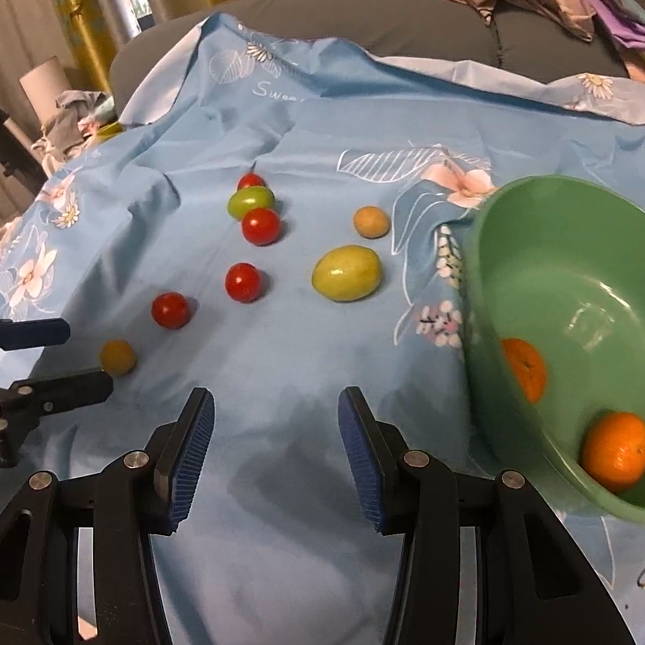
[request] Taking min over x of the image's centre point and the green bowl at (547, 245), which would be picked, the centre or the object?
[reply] The centre
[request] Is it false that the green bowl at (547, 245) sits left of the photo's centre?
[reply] Yes
